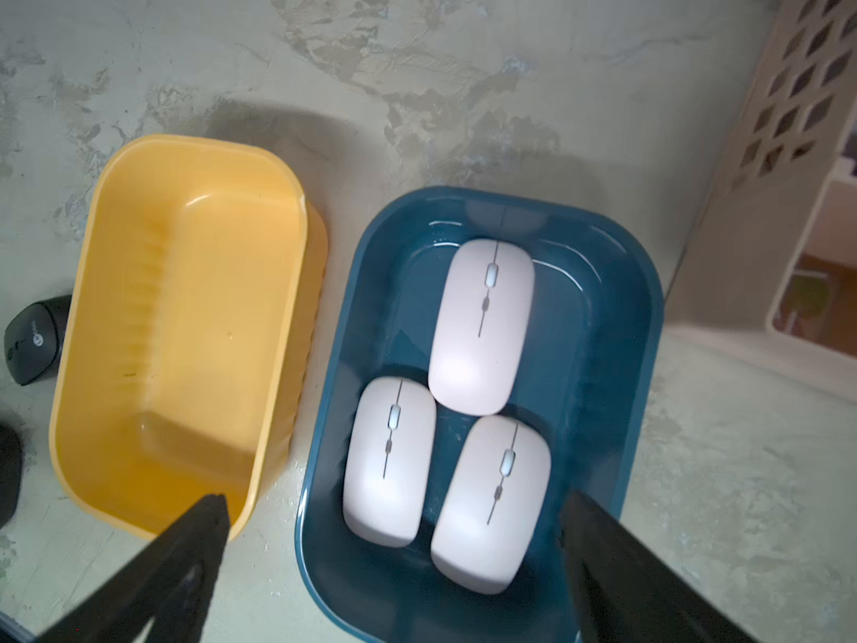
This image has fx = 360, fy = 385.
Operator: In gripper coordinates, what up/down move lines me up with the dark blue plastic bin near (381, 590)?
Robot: Down: 167 mm
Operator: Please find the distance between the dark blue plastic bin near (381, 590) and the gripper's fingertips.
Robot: Approx. 183 mm
